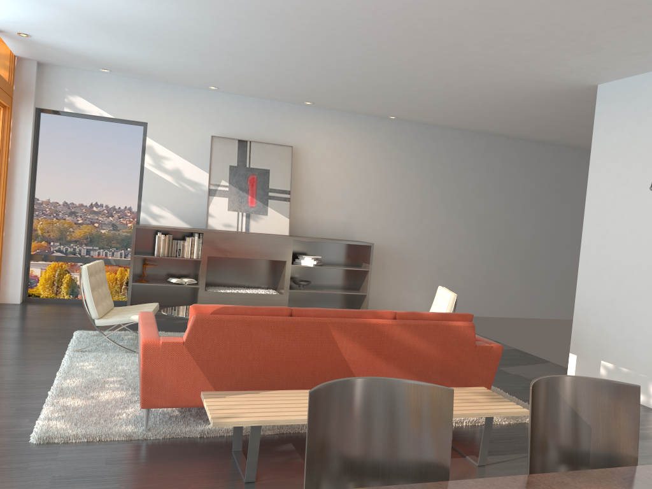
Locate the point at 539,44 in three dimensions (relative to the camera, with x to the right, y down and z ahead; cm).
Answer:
(187, -171, 494)

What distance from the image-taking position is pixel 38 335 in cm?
580

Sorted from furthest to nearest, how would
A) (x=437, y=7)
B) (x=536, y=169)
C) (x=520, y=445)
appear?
(x=536, y=169) → (x=437, y=7) → (x=520, y=445)

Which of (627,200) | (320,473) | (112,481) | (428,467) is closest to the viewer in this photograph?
(320,473)

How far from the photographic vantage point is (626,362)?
17.9 ft

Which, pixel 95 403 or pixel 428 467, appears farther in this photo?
pixel 95 403

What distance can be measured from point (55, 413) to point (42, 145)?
4.95 m

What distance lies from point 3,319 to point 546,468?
20.4 ft

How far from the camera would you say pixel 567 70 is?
5.63 m

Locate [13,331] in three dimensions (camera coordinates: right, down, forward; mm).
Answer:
(-3260, 957, 5882)

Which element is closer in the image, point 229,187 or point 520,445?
point 520,445

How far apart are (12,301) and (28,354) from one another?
264cm

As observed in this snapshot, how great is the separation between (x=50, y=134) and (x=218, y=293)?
3.09 meters

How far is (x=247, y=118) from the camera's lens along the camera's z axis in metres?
8.32

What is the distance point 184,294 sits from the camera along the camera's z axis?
8.03m

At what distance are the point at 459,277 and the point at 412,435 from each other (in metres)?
8.14

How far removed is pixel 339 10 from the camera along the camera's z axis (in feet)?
15.0

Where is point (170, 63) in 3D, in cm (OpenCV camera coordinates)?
(-186, -211, 676)

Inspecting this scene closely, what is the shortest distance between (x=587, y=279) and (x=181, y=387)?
4.45m

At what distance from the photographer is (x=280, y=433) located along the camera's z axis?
3771mm

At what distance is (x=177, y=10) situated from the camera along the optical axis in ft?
16.1

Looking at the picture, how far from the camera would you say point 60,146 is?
7.59 m

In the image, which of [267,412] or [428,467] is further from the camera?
[267,412]
